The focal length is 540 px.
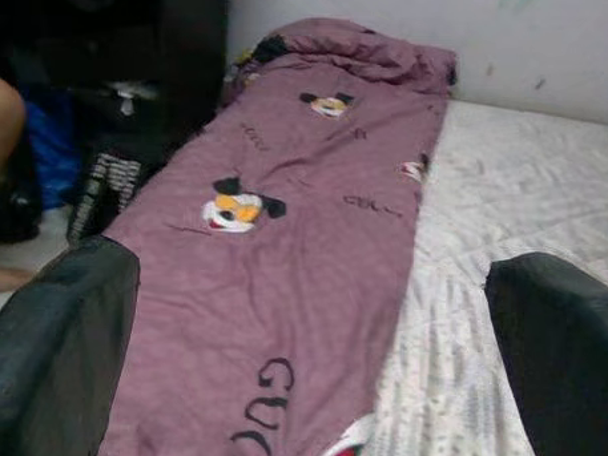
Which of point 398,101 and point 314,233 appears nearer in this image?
point 314,233

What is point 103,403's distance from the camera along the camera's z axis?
0.269 ft

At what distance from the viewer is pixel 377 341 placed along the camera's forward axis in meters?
0.602

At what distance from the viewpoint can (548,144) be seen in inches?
47.08

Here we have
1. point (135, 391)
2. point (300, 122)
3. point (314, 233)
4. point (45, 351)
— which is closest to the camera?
point (45, 351)

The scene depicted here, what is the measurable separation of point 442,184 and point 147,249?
543mm

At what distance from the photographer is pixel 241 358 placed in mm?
556

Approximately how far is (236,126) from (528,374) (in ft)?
3.205

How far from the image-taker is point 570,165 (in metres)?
1.109

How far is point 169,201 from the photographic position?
0.811 meters

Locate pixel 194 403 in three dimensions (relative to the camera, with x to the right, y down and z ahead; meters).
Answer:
(-0.103, 0.165, 0.498)

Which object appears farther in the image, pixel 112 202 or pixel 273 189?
pixel 112 202

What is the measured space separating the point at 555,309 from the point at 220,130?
97.0 centimetres

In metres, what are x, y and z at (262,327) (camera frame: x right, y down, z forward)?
(-0.046, 0.111, 0.598)

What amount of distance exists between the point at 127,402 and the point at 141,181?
753 millimetres

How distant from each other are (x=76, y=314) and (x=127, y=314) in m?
0.025

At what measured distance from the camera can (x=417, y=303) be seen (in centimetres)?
68.9

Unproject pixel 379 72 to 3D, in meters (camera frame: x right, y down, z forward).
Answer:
(0.177, -0.365, 1.297)

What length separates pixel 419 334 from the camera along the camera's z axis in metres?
0.641

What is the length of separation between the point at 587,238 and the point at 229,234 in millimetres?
557

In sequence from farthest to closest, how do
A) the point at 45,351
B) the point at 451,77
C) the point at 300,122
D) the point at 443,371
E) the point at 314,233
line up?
1. the point at 451,77
2. the point at 300,122
3. the point at 314,233
4. the point at 443,371
5. the point at 45,351

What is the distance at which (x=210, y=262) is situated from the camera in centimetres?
69.0
